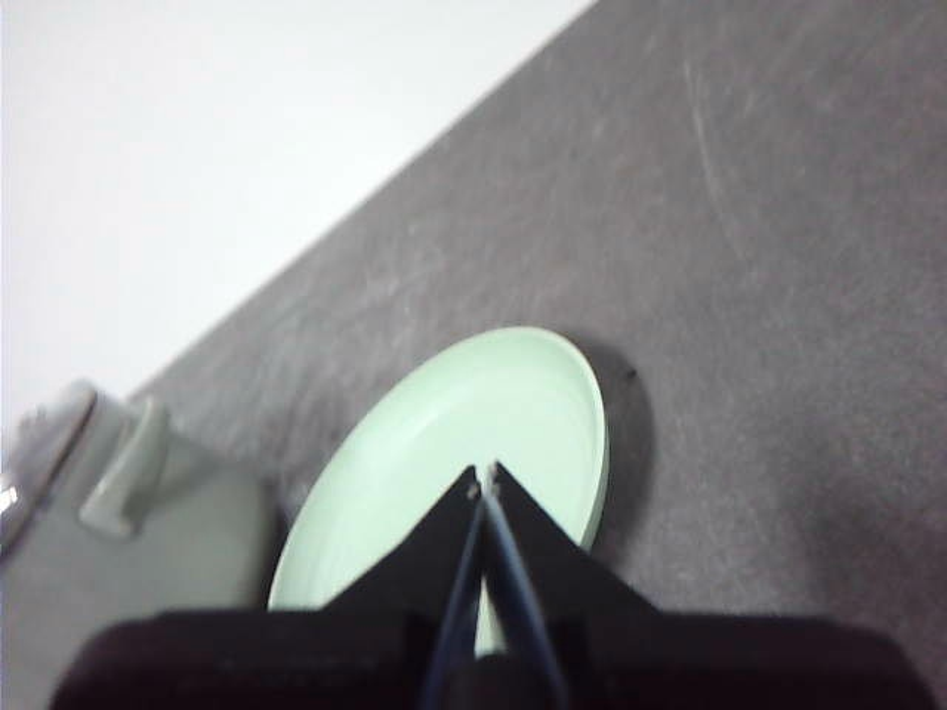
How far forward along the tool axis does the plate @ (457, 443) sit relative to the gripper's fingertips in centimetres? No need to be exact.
20 centimeters

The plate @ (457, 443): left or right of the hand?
Left

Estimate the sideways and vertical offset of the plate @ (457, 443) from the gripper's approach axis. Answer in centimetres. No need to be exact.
1 centimeter to the left; 10 centimeters down

